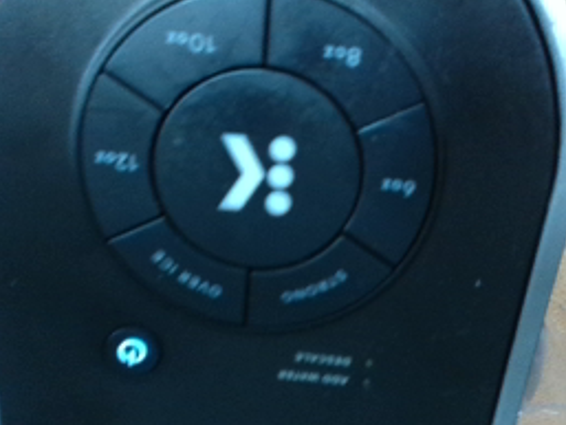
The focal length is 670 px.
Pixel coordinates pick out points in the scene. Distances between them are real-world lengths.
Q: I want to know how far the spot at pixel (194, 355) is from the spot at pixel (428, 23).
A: 8.1 cm
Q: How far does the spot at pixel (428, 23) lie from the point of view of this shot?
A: 11.4 cm
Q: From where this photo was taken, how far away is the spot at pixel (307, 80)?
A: 11.8 cm
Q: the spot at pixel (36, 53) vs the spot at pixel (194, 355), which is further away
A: The spot at pixel (194, 355)
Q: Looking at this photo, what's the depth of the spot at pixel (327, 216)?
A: 12.8 cm
